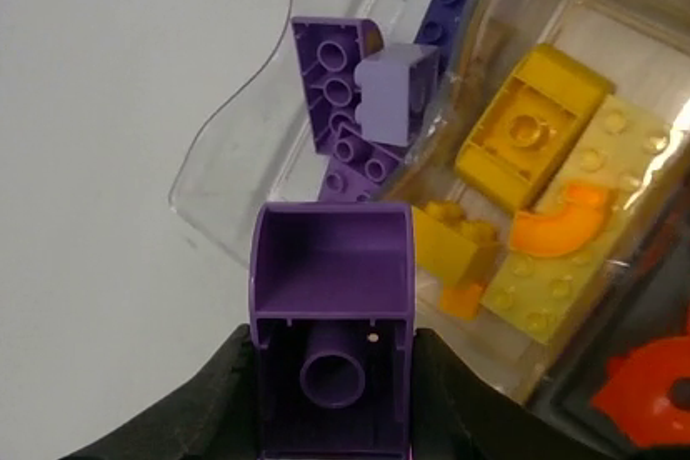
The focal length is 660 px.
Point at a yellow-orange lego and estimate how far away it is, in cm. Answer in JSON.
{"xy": [457, 249], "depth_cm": 24.6}
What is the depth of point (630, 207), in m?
0.23
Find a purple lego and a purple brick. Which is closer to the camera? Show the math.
Purple lego: pixel (330, 294), depth ≈ 12.8 cm
Purple brick: pixel (397, 77), depth ≈ 24.0 cm
Compare the depths: 12.8 < 24.0
Closer: purple lego
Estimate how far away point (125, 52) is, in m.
0.37
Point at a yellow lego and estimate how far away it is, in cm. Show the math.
Position in the image: (545, 102)
Endpoints: (483, 190), (576, 62)
Apparent size = √((576 − 483)² + (190 − 62)²) = 158 px
True size ≈ 5.7 cm
Depth = focal length × true size / apparent size = 660 × 5.7 / 158 = 23.8 cm
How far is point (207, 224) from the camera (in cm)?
34.5
